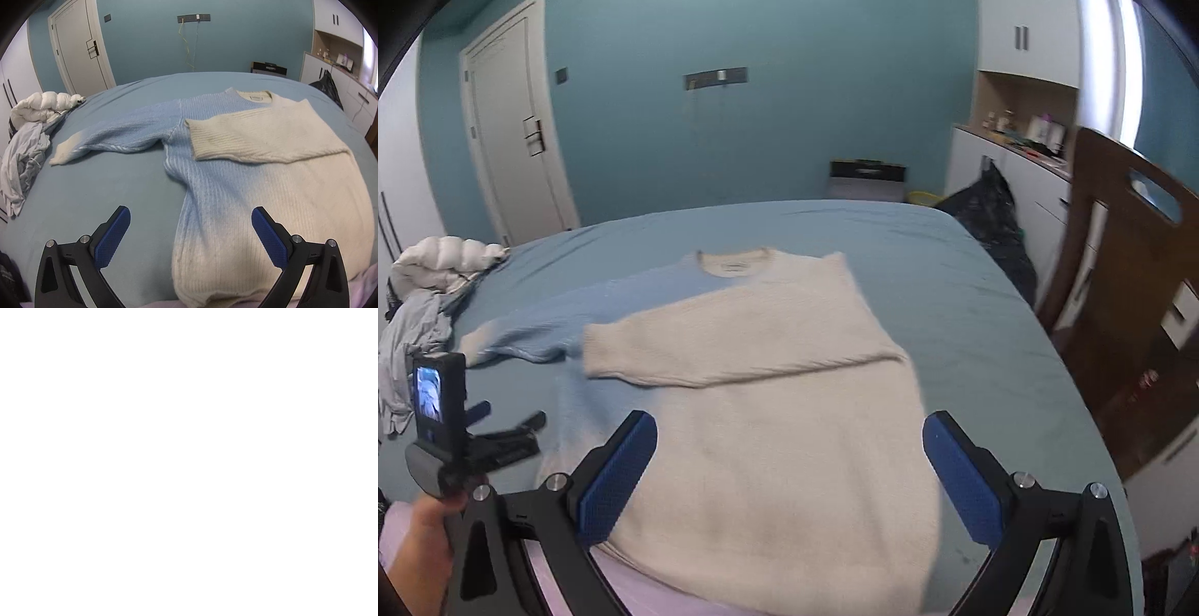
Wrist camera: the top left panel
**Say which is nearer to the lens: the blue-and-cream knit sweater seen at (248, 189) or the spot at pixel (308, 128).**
The blue-and-cream knit sweater seen at (248, 189) is closest.

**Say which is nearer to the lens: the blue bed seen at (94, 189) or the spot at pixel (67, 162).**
The blue bed seen at (94, 189) is closest.

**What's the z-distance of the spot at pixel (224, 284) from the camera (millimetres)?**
Somewhere near 152 millimetres.

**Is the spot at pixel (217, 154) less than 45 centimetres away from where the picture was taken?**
yep

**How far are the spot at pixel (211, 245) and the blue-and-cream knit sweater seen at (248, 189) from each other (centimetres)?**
Somewhere around 12.2 centimetres.

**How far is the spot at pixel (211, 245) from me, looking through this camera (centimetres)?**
The camera is 17.3 centimetres from the spot at pixel (211, 245).

